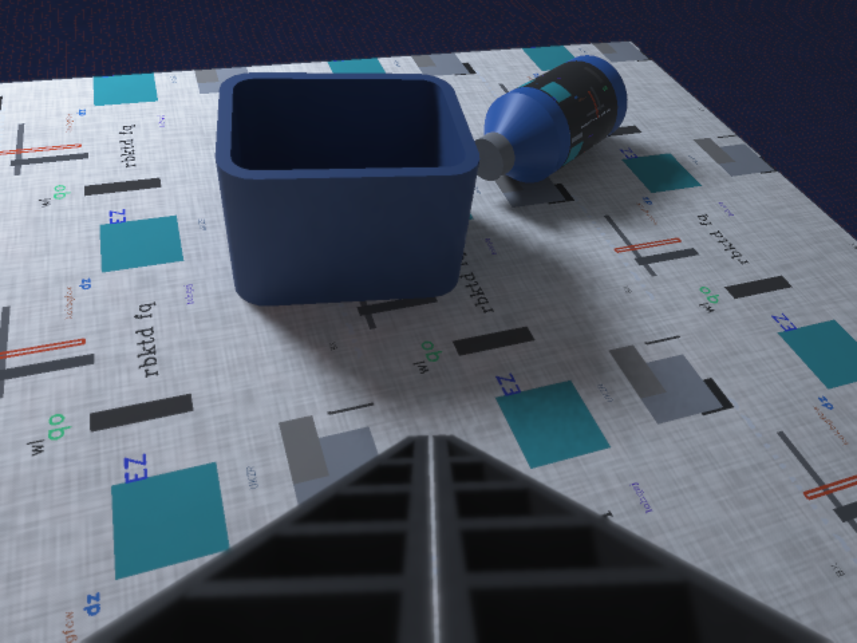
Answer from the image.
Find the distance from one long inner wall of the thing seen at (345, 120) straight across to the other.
9.3 cm.
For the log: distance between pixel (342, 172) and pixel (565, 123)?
19.4 cm.
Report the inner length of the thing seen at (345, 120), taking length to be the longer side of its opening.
12.2 cm.
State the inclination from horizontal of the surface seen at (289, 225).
90°.
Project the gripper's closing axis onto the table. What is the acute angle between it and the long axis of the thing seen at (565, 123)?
47°.
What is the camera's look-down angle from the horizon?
46°.
